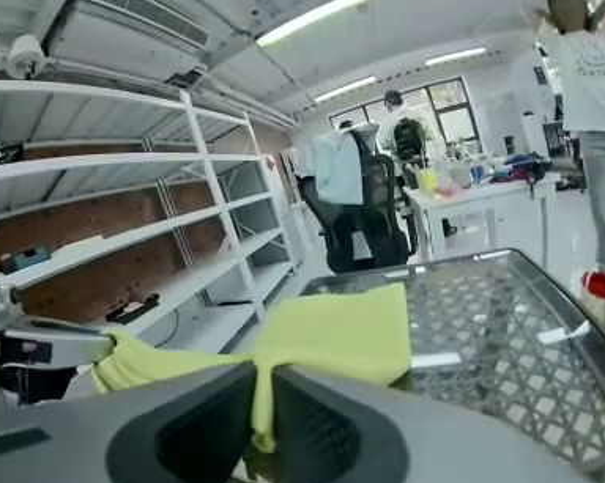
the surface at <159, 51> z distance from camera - 152.4 centimetres
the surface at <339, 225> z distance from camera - 138.9 centimetres
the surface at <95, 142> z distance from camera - 131.4 centimetres
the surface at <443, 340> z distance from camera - 37.3 centimetres
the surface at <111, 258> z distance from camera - 138.6 centimetres
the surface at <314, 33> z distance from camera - 257.6 centimetres
